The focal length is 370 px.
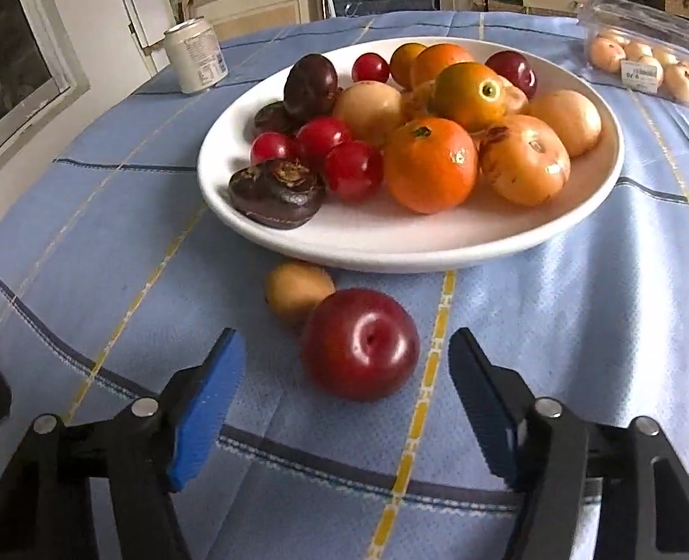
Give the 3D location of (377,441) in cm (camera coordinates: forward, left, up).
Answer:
(12.2, -1.2, -5.8)

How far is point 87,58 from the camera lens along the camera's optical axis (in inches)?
35.64

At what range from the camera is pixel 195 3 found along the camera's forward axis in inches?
43.02

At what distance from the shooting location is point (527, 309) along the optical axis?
140mm

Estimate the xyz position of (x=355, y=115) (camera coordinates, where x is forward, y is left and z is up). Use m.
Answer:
(0.193, -0.006, 0.093)

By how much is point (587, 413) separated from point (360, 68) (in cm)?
26.8

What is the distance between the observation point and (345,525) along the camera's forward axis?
105 mm

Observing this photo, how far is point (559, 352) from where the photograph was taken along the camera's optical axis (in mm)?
126

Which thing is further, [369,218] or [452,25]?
[452,25]

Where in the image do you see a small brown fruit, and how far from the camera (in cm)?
(298, 291), 13.7 cm

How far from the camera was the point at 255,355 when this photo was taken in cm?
15.2

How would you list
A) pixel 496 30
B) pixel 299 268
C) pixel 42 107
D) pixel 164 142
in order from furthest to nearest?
1. pixel 42 107
2. pixel 496 30
3. pixel 164 142
4. pixel 299 268

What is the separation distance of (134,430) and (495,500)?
10.9 centimetres

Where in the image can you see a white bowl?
[380,244]

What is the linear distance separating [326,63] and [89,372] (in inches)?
8.75

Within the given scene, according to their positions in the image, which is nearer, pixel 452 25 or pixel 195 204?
pixel 195 204

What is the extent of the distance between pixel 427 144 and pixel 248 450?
14.4 cm

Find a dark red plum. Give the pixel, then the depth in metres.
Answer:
(360, 345), 0.110 metres

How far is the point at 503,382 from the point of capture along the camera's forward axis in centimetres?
8.2

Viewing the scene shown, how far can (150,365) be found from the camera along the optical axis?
0.157m
